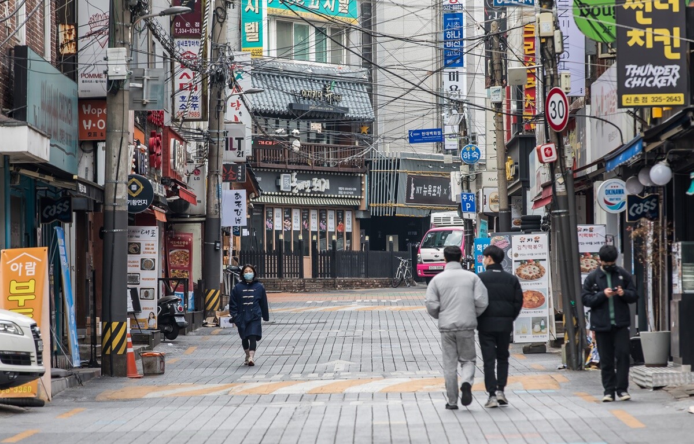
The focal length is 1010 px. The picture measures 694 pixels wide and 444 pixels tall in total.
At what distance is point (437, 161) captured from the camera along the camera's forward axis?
187 feet

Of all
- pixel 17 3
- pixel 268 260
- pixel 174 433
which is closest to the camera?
pixel 174 433

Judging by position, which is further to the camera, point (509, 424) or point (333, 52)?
point (333, 52)

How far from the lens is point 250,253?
47531 mm

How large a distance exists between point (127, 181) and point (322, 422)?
25.5ft

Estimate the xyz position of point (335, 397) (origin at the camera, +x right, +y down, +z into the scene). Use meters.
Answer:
(-0.16, 2.30, 13.31)

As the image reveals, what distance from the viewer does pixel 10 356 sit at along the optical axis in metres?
11.6

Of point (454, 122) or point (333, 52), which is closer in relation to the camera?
point (454, 122)

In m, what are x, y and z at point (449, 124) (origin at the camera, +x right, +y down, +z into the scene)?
(4.04, -3.87, 40.03)

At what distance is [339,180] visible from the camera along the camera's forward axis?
175 feet

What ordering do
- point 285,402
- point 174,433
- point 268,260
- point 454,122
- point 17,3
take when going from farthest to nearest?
1. point 268,260
2. point 454,122
3. point 17,3
4. point 285,402
5. point 174,433

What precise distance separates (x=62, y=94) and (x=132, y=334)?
5.76 metres

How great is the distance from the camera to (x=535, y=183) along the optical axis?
29656 millimetres

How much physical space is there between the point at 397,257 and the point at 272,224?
21.6 ft

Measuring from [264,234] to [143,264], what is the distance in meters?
29.4

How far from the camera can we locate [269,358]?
63.0 feet

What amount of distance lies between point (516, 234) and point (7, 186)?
9.41m

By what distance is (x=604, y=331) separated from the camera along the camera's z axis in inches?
463

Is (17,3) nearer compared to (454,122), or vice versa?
(17,3)

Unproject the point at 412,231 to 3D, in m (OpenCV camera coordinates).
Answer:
(3.79, 0.53, 58.50)

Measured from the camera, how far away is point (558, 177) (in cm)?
1630

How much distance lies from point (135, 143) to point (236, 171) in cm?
1220

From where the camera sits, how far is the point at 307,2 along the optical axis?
1921 inches
